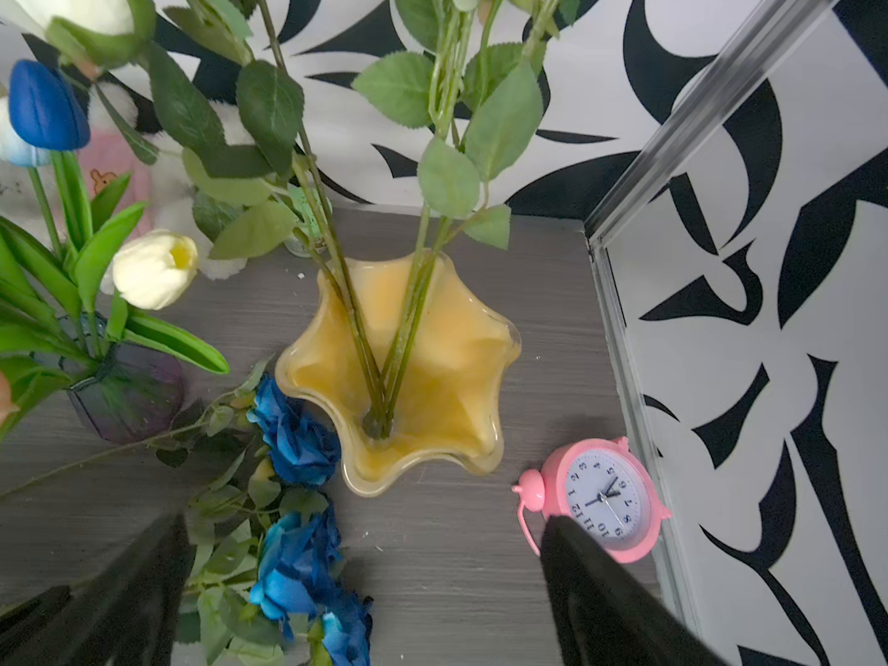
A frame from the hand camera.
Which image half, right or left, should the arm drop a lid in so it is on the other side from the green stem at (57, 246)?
right
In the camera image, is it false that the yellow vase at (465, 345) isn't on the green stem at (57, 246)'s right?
yes
